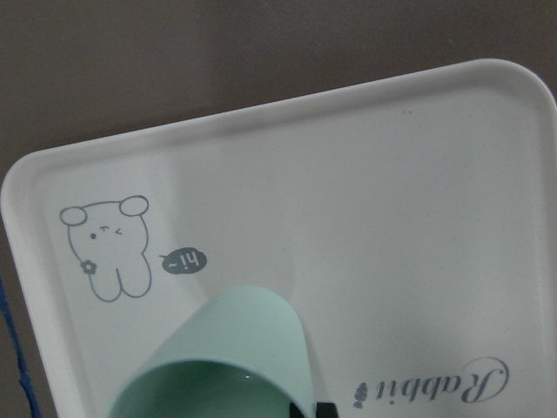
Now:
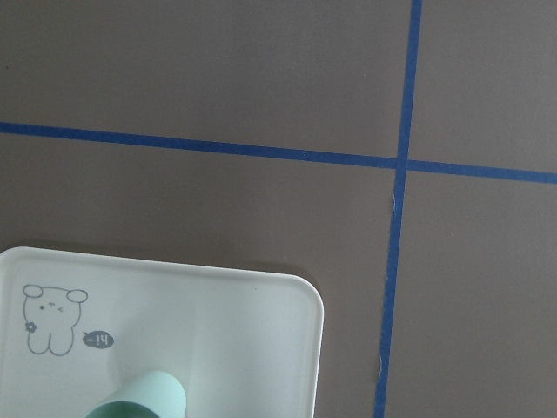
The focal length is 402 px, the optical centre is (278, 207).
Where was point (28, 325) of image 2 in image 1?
[84, 265]
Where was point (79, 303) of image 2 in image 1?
[140, 216]
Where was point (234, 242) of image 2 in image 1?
[350, 43]
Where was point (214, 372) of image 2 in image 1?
[374, 268]
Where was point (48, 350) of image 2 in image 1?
[122, 293]
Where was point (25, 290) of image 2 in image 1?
[63, 217]
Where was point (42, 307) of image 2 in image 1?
[93, 236]
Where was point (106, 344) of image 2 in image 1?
[197, 265]
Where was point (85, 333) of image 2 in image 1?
[164, 257]
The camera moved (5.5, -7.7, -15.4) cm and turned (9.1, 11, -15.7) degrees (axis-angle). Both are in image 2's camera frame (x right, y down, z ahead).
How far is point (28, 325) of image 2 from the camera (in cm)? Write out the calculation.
Same point in image 1: (84, 265)
Lens distortion: small
Corrected for the turn = (84, 265) rotated by (-9.1, -11, 15.7) degrees = (-49, 267)
Disparity in x = -49 − 28 = -77 px
Pixels from centre = -49 − 278 = -327 px
Depth = (focal length × move right − pixels from centre × move ahead) ÷ disparity = (402 × 5.5 − (-327) × (-15.4)) ÷ (-77) = (2211 − 5035.8) ÷ (-77) = -2824.8 ÷ (-77) = 36.7 cm
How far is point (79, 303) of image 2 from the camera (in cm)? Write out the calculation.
Same point in image 1: (140, 216)
Lens distortion: small
Corrected for the turn = (140, 216) rotated by (-9.1, -11, 15.7) degrees = (39, 231)
Disparity in y = 231 − 303 = -72 px
Pixels from centre = 231 − 207 = 24 px
Depth = (focal length × move down − pixels from centre × move ahead) ÷ disparity = (402 × (-7.7) − 24 × (-15.4)) ÷ (-72) = (-3095.4 − (-369.6)) ÷ (-72) = -2725.8 ÷ (-72) = 37.9 cm
